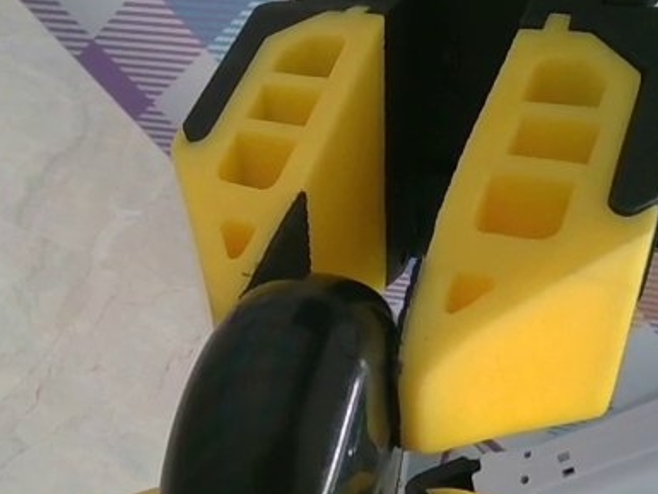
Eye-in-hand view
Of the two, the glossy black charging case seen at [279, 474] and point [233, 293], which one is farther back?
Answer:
It's point [233, 293].
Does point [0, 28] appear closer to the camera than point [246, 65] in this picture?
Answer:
no
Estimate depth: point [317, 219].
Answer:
About 101 millimetres.
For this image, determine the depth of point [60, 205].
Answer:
That's 517 millimetres.
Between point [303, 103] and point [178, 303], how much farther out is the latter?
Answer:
Depth difference is 452 millimetres.
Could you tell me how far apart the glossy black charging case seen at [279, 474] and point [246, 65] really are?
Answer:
Around 75 millimetres, point to point.
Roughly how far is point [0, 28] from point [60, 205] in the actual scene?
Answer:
About 185 millimetres, straight-line.
